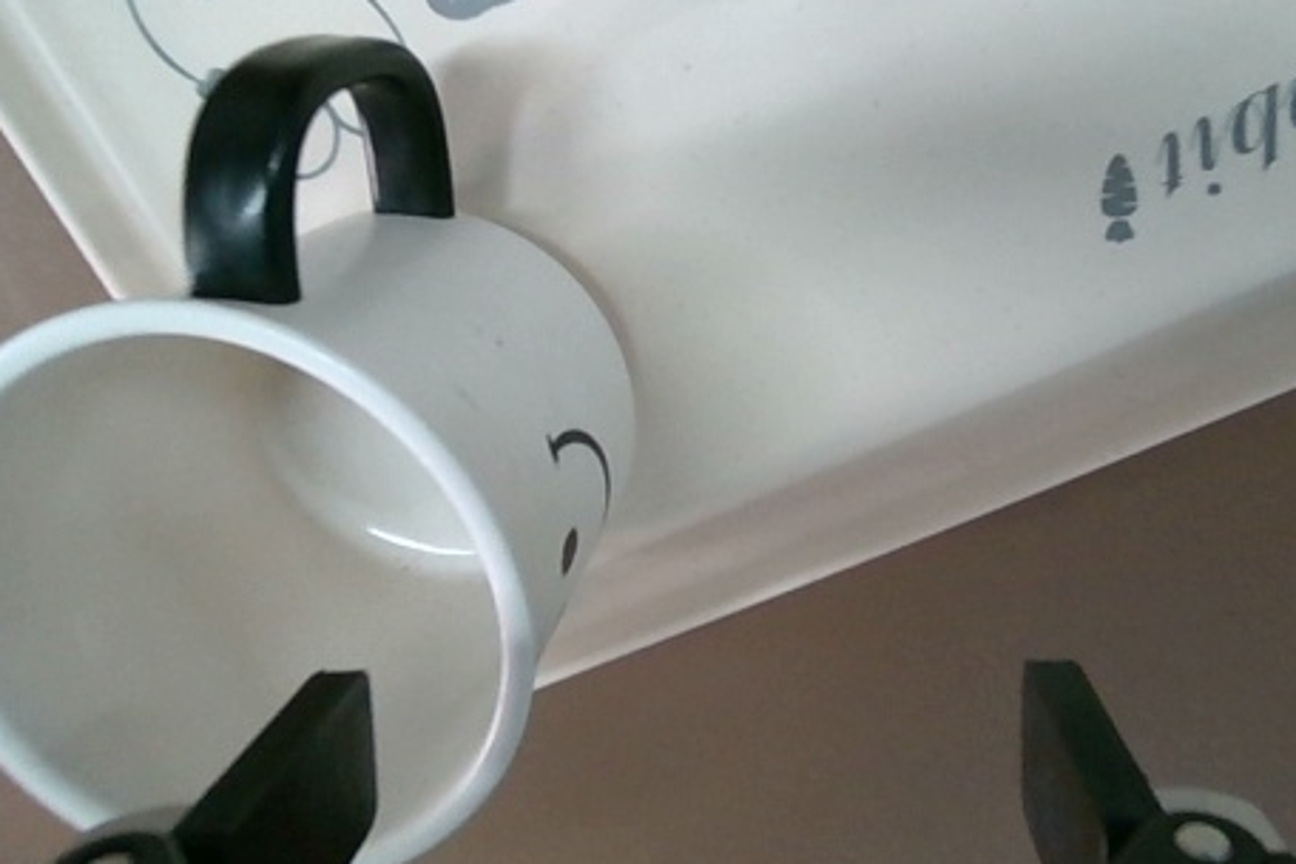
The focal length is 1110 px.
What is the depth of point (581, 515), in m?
0.180
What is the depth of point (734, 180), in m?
0.221
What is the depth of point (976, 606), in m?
0.242
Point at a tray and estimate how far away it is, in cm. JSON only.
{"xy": [1033, 18], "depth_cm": 20.7}
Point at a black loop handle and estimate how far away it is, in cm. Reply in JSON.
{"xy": [262, 106], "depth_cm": 15.8}
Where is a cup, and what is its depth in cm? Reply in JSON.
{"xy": [351, 459], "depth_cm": 23.2}
